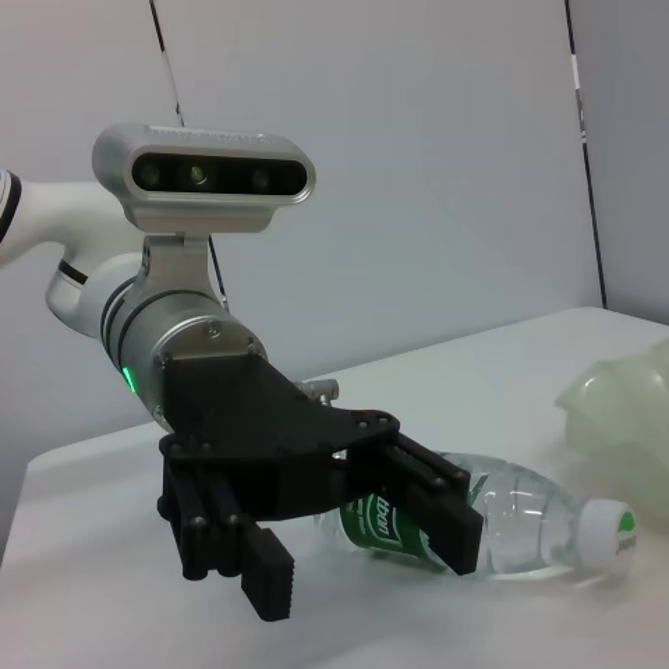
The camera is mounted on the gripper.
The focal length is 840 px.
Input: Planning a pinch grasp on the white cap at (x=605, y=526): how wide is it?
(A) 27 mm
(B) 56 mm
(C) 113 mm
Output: A
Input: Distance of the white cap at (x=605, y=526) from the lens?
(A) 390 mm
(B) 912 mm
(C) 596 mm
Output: A
